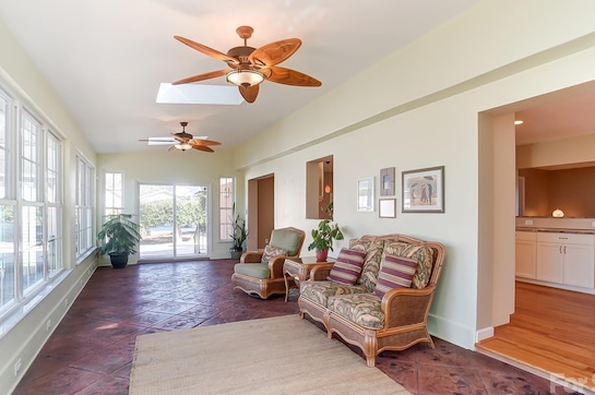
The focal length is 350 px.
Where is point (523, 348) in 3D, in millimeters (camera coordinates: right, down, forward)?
(1985, 1328, 2950)

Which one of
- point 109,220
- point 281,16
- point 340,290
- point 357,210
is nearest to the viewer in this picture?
point 281,16

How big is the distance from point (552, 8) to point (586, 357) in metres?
2.71

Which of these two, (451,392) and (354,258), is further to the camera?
(354,258)

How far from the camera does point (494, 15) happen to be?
273 centimetres

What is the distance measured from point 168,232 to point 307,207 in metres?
4.58

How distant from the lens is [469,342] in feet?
10.3

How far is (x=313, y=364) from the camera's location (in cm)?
294

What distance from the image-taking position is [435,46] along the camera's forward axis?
3262 millimetres

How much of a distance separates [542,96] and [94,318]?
5.21m

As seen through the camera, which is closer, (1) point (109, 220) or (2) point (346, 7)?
(2) point (346, 7)

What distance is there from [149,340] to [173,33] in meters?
2.92

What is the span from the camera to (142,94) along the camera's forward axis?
456cm

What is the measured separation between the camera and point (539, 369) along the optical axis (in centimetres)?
259

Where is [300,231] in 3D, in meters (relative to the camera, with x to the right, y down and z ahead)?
(0.06, 0.56, 5.69)

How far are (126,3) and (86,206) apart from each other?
5.63 m

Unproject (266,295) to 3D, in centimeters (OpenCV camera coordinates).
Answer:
(-44, 143, 509)

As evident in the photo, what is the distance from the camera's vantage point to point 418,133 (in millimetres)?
3777

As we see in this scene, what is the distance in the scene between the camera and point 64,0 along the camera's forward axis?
8.41 feet

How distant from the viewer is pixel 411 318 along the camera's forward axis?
10.2 ft

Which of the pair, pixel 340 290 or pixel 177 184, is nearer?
pixel 340 290

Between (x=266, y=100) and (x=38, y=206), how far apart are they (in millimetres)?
3108

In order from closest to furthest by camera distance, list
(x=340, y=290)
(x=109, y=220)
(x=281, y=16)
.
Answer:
1. (x=281, y=16)
2. (x=340, y=290)
3. (x=109, y=220)
